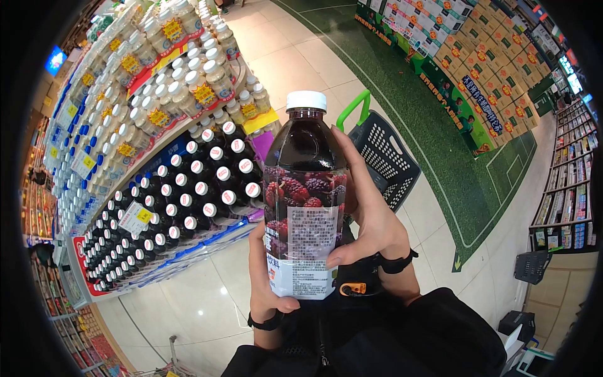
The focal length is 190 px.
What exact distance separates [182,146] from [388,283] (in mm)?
1009

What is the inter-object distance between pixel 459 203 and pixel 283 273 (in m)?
2.11

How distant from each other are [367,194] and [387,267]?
157 mm

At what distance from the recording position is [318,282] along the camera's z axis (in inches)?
7.37

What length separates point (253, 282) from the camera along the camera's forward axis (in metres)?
0.24

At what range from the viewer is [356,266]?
1.189 feet

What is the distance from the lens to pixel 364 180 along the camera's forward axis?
19.2cm

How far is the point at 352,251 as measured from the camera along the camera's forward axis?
17.7cm

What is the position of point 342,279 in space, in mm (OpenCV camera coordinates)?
(56, 164, 327)

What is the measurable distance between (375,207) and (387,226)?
33mm

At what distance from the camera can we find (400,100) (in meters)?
1.73

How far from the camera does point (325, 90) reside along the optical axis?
1718 mm

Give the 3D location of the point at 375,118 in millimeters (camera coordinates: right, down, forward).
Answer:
(349, -399, 971)

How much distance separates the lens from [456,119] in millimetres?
1734

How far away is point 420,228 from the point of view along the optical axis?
1.50m

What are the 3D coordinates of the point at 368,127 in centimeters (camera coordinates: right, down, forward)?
(33.3, -37.4, 107.5)

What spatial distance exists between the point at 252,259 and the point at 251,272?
0.071 feet
